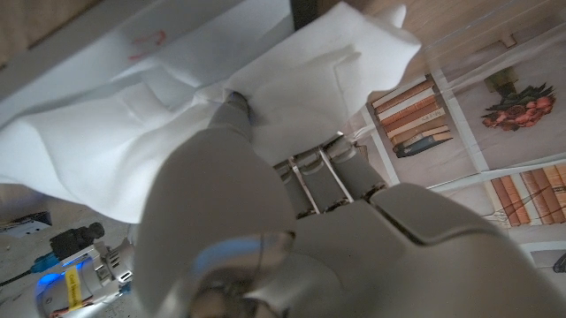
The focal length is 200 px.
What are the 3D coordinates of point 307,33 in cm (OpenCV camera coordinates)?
(1.5, -6.1, 10.0)

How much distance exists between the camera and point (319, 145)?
0.12m

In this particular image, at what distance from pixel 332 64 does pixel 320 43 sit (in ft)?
0.04

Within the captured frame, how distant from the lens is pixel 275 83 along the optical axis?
0.11 m

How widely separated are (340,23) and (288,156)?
0.07 metres

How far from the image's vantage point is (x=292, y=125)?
0.387ft

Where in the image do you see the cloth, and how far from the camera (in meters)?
(178, 132), 0.125 meters

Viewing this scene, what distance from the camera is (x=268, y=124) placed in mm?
118

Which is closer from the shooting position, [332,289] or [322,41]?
[332,289]

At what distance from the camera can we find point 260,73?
11.0 centimetres

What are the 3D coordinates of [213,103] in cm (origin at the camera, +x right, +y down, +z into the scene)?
(-4.0, -3.4, 12.1)

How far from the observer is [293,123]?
11.8 cm

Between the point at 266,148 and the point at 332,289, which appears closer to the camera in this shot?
the point at 332,289

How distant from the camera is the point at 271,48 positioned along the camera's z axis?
4.13 inches

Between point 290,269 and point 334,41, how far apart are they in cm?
10.3

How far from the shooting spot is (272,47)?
0.10 metres

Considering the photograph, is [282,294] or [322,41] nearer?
[282,294]

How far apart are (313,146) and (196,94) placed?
3.00 inches
